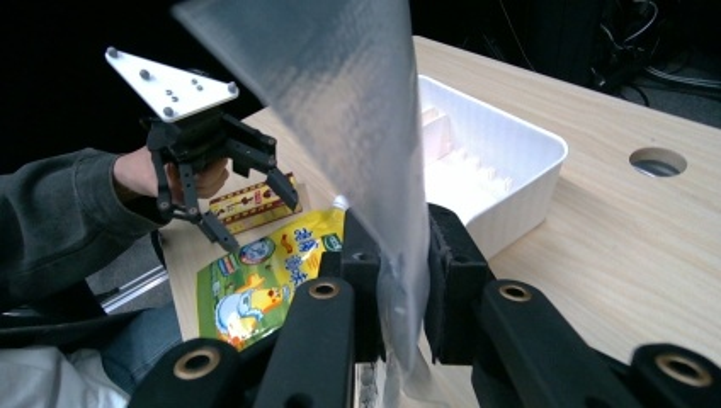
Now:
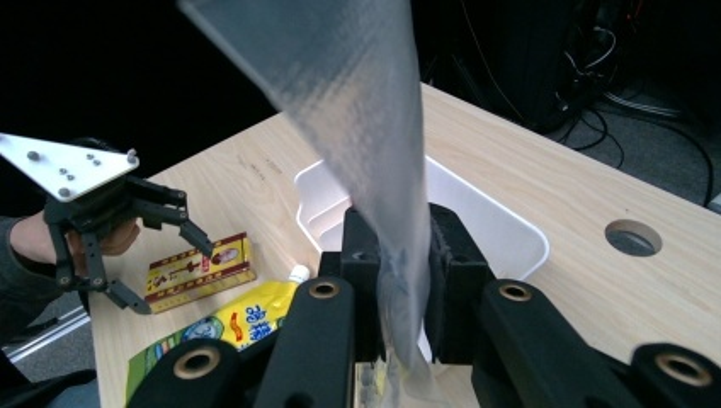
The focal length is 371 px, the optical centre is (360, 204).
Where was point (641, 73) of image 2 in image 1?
[688, 45]
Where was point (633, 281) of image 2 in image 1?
[655, 196]
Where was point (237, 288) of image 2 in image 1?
[285, 218]
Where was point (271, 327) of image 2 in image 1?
[316, 241]
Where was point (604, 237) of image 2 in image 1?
[628, 163]
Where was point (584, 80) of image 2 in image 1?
[623, 55]
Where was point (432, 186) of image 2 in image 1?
[461, 119]
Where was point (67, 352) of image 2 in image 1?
hidden
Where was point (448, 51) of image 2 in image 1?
[479, 32]
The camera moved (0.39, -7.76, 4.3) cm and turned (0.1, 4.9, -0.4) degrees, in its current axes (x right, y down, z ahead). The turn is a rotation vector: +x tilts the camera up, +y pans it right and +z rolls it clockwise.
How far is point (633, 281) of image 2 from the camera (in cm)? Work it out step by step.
In image 1: (655, 196)
Lens distortion: small
Without the rotation = (655, 196) rotated by (-0.1, -4.9, 0.4) degrees = (606, 199)
Disparity in y = 199 − 281 = -82 px
Pixels from centre = 199 − 204 = -5 px
Depth = (focal length × move down − pixels from centre × move ahead) / disparity = (371 × (-7.76) − (-5) × 4.3) / (-82) = (-2878.96 − (-21.5)) / (-82) = -2857.46 / (-82) = 34.8 cm
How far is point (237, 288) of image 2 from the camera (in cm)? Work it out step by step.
In image 1: (285, 218)
Lens distortion: small
Without the rotation = (285, 218) rotated by (-0.1, -4.9, 0.4) degrees = (251, 218)
Disparity in y = 218 − 288 = -70 px
Pixels from centre = 218 − 204 = 14 px
Depth = (focal length × move down − pixels from centre × move ahead) / disparity = (371 × (-7.76) − 14 × 4.3) / (-70) = (-2878.96 − 60.2) / (-70) = -2939.16 / (-70) = 42.0 cm
